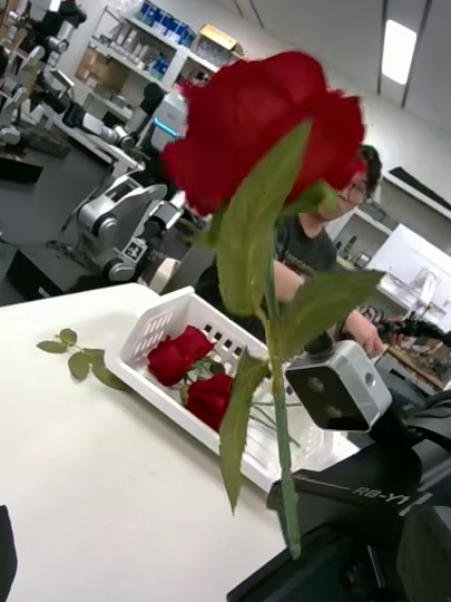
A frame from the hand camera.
I want to know how far the point at (101, 10) is from the camera. Tell me briefly.
=> That's 17 ft.
Depth to the point at (121, 270), please. Tell me briefly.
=> It's about 7 ft away.
How far into the scene is the point at (322, 42), counting from the camera? Tell me briefly.
=> Roughly 16 ft from the viewpoint.
How much extra depth does the point at (433, 116) have over the point at (113, 233)? Tell me briefly.
=> It's 9 ft deeper.
Report the point-to-point distance between the point at (113, 233) and the box located at (159, 324). Tell me briefly.
=> I'd say 5 ft.
Tell me if the box located at (159, 324) is nearer to the camera than 4.7 ft.
=> Yes
How long would a straight line from the point at (322, 42) to the point at (101, 10) be? Tell me briefly.
=> Estimated: 9 ft.
